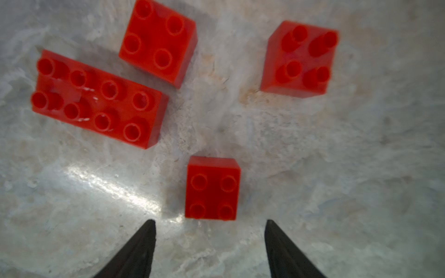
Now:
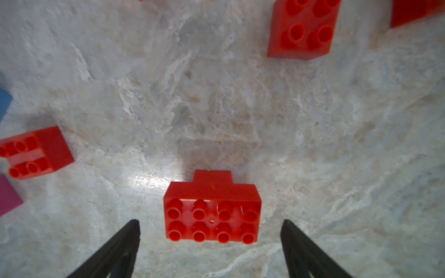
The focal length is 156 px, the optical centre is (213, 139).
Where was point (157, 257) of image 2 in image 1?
out of view
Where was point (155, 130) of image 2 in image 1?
out of view
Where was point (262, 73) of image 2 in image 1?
hidden
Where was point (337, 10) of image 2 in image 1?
[185, 42]
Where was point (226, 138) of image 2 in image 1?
[69, 139]
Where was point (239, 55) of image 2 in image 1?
[103, 53]
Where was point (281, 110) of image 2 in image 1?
hidden
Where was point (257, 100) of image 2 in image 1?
hidden
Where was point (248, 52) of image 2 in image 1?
[114, 54]
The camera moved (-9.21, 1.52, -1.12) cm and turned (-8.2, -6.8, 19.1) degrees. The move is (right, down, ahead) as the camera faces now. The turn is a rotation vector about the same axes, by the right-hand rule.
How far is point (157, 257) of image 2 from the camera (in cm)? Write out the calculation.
In image 1: out of view, so can't triangulate
Depth ≈ 16.3 cm
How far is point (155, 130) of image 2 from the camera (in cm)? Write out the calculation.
In image 1: out of view, so can't triangulate
Depth ≈ 12.8 cm
